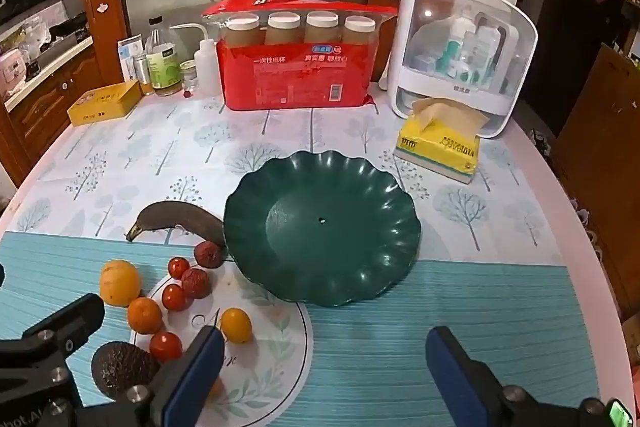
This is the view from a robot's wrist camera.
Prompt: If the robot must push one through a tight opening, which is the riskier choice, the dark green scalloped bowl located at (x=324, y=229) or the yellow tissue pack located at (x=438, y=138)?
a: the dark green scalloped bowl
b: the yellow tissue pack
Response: a

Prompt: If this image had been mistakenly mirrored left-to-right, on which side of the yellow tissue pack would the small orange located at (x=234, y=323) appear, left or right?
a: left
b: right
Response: b

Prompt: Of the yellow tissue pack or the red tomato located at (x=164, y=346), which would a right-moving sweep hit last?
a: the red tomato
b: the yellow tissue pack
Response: b

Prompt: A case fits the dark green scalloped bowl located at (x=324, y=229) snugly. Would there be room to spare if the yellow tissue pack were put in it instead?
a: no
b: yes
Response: b

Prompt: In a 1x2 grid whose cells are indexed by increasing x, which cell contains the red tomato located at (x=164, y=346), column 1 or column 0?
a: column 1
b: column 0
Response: b

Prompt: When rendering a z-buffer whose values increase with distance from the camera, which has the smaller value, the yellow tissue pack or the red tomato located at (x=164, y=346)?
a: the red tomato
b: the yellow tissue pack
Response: a

